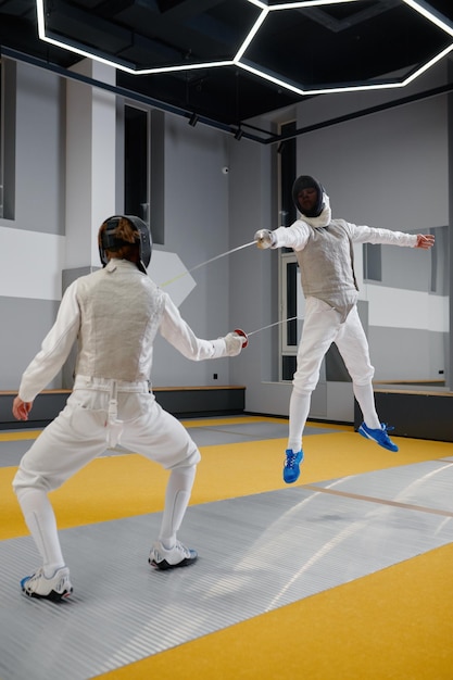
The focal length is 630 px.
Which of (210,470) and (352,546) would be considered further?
(210,470)

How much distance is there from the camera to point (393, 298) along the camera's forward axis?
21.2ft

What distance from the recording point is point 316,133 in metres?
7.45

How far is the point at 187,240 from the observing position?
7.92 metres

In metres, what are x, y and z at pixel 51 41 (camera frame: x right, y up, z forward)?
(-1.41, 2.41, 5.08)

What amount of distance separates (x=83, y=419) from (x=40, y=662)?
0.64m

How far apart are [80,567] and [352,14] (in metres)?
5.59

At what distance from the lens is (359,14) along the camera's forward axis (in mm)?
5848

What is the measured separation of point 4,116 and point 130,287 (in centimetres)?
558

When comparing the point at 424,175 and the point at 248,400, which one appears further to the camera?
the point at 248,400

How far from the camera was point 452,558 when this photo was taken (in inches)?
90.8

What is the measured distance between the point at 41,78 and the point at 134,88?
3.38 feet

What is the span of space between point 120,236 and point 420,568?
153 centimetres

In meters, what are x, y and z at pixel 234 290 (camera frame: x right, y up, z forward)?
(0.10, 0.65, 8.29)

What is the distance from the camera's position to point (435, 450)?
201 inches

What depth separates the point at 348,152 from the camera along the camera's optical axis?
23.5 feet

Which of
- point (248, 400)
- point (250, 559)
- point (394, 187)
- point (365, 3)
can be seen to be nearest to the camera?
point (250, 559)

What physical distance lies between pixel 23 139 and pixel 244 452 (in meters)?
4.09

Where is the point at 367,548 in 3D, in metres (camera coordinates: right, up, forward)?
(0.54, -0.80, 2.43)

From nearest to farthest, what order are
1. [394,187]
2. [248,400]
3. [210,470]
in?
1. [210,470]
2. [394,187]
3. [248,400]

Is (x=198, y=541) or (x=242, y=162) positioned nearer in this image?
(x=198, y=541)

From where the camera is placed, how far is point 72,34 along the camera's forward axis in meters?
6.16

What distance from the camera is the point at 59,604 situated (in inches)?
72.9
